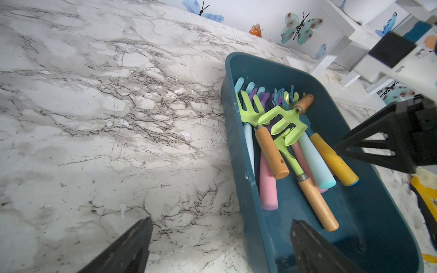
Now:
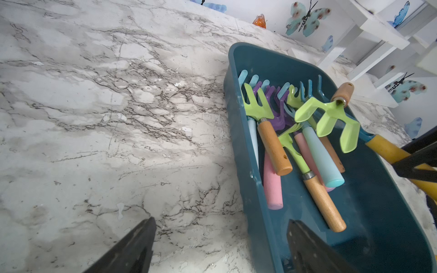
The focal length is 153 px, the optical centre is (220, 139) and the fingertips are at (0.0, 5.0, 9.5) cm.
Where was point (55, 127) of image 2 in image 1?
[61, 132]
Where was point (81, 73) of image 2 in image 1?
[86, 81]
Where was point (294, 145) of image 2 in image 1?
[289, 149]
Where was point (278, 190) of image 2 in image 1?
[273, 192]
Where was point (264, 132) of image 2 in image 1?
[262, 138]
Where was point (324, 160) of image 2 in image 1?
[316, 162]
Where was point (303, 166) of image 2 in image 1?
[297, 168]
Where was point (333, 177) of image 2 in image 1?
[326, 179]
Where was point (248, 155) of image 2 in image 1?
[243, 158]
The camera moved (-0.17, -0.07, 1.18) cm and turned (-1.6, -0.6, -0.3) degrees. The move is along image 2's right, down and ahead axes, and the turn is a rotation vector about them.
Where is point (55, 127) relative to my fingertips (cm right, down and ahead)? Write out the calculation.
Match in image 1: (61, 132)
Lens distortion: small
Corrected for the turn = (61, 132) rotated by (1.6, 0.6, 0.3) degrees = (64, 127)
Parallax in x = 64 - 55 = 9 px, too small to triangulate
Estimated depth: about 17.5 cm
Right of the camera = (x - centre x) * depth / focal length = (55 - 220) * 17.5 / 153 = -18.9 cm
Down from the camera = (y - centre y) * depth / focal length = (127 - 139) * 17.5 / 153 = -1.4 cm
From the fingertips = (right, down, depth) - fingertips = (-18.9, -1.4, 17.5) - (0.0, 5.0, 9.5) = (-18.9, -6.4, 8.0) cm
Between the fingers? no
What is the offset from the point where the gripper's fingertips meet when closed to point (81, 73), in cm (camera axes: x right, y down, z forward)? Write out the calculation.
Match in image 1: (86, 81)
Lens distortion: small
Corrected for the turn = (86, 81) rotated by (1.6, 0.6, 0.3) degrees = (88, 76)
Parallax in x = 88 - 81 = 7 px, too small to triangulate
Estimated depth: about 21.5 cm
Right of the camera: about -19.6 cm
Down from the camera: about -8.7 cm
From the fingertips = (right, down, depth) - fingertips = (-19.6, -8.7, 21.5) - (0.0, 5.0, 9.5) = (-19.6, -13.7, 12.0) cm
Between the fingers? no
